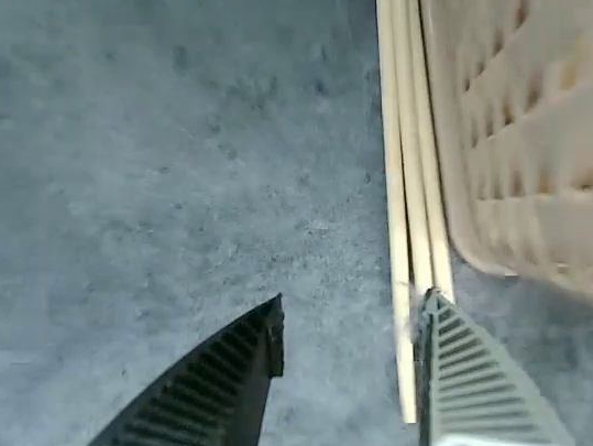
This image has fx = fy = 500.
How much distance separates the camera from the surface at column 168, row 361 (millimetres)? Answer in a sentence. The z-distance from the camera to the surface at column 168, row 361 is 178 millimetres.
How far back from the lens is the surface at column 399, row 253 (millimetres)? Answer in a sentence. The camera sees the surface at column 399, row 253 at a depth of 165 millimetres.
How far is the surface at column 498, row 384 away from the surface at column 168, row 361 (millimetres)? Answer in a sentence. Going straight from the surface at column 498, row 384 to the surface at column 168, row 361 covers 123 millimetres.
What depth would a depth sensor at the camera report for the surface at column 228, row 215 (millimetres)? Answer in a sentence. The distance from the camera to the surface at column 228, row 215 is 176 millimetres.
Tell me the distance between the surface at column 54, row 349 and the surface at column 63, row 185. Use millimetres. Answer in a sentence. Between the surface at column 54, row 349 and the surface at column 63, row 185, the distance is 60 millimetres.
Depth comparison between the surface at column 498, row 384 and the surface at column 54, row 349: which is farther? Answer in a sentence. Checking the surface at column 498, row 384 against the surface at column 54, row 349, the farther from the camera turns out to be the surface at column 54, row 349.
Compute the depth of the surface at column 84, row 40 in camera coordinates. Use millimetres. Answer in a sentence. In this image, the depth of the surface at column 84, row 40 is roughly 185 millimetres.
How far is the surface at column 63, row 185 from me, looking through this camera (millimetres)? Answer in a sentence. The surface at column 63, row 185 is at a depth of 185 millimetres.
